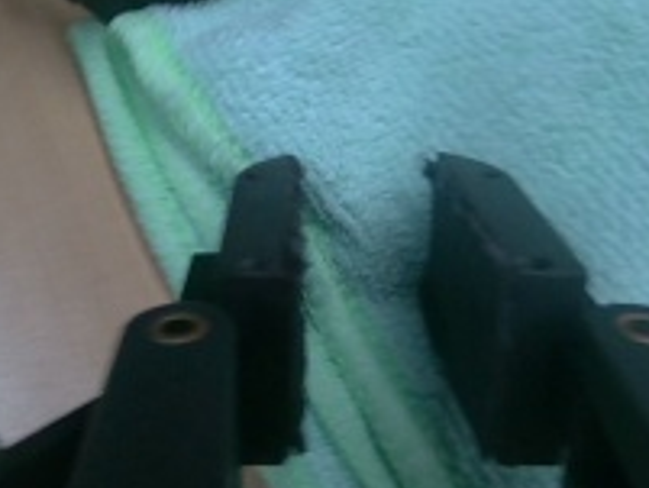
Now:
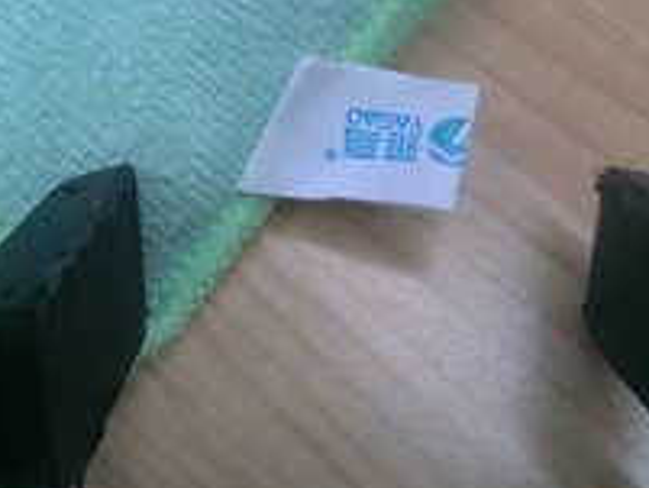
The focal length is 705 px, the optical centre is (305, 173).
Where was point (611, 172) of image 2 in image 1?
on the gripper
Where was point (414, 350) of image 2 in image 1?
out of view
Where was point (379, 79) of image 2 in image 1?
out of view
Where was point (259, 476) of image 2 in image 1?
out of view
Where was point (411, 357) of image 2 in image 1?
out of view
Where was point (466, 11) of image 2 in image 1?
out of view
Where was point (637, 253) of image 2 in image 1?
on the gripper
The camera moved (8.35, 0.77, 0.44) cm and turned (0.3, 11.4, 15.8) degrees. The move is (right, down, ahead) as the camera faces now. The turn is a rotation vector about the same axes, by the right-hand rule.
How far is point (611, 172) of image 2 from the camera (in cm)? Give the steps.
Match in image 1: it moves with the camera, so can't triangulate
Depth ≈ 8.7 cm
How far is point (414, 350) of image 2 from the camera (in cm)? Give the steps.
Match in image 1: out of view, so can't triangulate
Depth ≈ 10.4 cm
